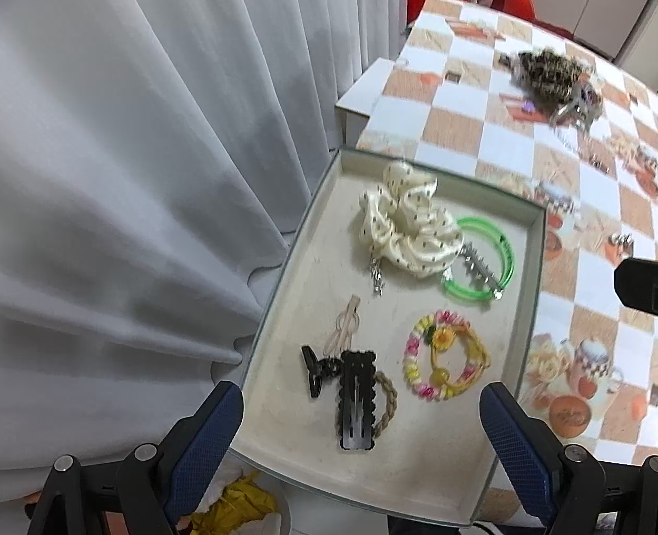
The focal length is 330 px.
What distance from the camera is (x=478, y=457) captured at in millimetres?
221

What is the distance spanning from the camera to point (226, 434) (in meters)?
0.09

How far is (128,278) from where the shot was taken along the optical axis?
37.6 centimetres

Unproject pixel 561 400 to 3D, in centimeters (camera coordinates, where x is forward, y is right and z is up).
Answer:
(22.5, 21.4, -12.0)

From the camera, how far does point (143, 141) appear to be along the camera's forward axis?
0.36 metres

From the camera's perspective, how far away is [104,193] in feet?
1.01

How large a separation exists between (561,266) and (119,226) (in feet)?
1.56

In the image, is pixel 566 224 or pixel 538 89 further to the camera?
pixel 538 89

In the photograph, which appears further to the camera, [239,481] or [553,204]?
[239,481]

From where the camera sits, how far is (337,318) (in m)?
0.28

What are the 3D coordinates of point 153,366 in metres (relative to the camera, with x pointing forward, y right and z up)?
(0.545, -0.345, -0.182)

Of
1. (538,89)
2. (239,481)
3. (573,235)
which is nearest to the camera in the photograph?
(573,235)

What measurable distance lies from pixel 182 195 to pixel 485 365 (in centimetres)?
49.8

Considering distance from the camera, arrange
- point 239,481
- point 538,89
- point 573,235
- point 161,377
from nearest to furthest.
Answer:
1. point 573,235
2. point 538,89
3. point 161,377
4. point 239,481

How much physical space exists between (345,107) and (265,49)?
0.42m

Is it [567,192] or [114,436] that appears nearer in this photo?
[567,192]

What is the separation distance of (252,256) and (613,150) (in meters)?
0.78

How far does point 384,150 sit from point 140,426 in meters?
0.61

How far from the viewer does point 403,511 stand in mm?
195

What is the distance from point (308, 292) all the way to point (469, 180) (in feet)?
0.60

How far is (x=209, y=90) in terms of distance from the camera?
1.362ft

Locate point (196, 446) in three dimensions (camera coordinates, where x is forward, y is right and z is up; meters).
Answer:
(0.076, -0.038, -0.049)

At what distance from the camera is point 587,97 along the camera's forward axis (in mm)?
310
